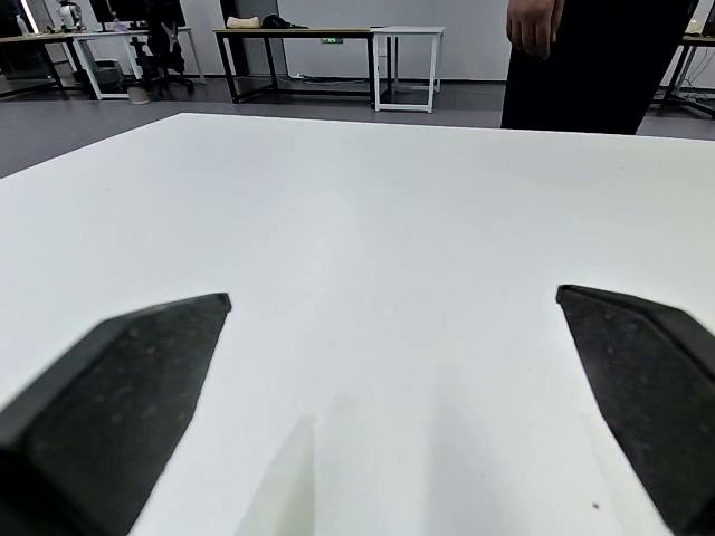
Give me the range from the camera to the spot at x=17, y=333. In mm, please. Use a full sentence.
The spot at x=17, y=333 has a depth from the camera of 178 millimeters.

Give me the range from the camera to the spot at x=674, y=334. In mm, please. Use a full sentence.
The spot at x=674, y=334 has a depth from the camera of 61 millimeters.

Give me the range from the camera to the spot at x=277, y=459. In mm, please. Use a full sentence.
The spot at x=277, y=459 has a depth from the camera of 121 millimeters.

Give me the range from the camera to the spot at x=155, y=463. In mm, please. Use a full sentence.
The spot at x=155, y=463 has a depth from the camera of 62 millimeters.

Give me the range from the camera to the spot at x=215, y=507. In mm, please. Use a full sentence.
The spot at x=215, y=507 has a depth from the camera of 107 millimeters.

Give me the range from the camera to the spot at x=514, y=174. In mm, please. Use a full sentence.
The spot at x=514, y=174 has a depth from the camera of 344 millimeters.

